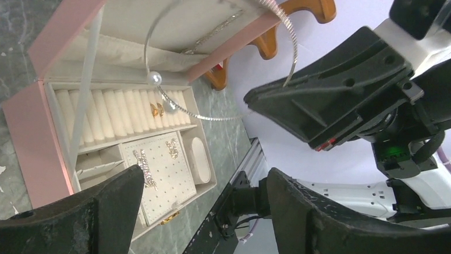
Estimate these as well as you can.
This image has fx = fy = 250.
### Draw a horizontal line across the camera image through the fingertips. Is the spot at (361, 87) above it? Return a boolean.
True.

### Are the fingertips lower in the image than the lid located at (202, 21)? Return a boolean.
True.

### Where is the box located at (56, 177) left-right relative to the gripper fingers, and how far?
13.5 cm left.

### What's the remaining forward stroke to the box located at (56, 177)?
3.3 cm.

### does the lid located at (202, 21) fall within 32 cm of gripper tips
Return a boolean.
True

